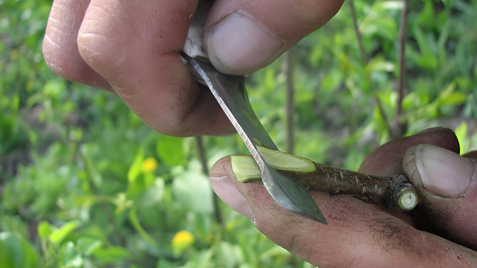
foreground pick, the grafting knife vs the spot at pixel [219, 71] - The grafting knife
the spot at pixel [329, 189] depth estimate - 5 inches
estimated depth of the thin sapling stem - 5 inches
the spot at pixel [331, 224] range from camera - 5 inches
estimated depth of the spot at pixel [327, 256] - 5 inches
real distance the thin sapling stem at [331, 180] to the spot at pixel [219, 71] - 2 inches
